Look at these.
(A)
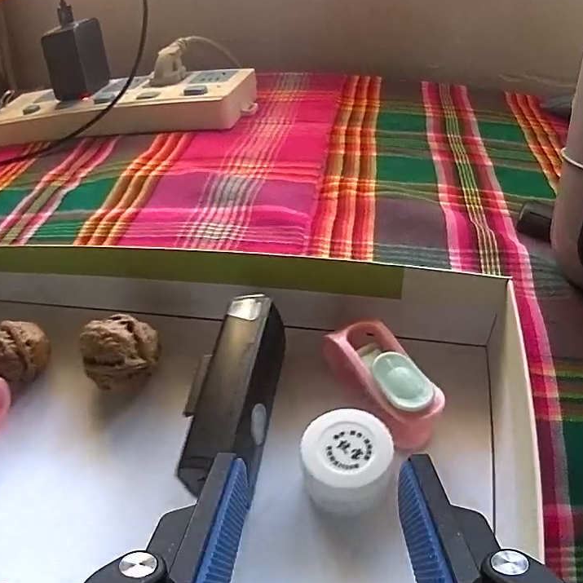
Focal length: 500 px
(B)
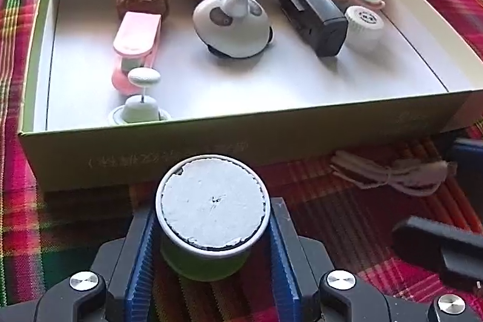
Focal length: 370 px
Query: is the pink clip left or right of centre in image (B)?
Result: left
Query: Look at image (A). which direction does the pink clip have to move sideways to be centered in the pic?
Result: left
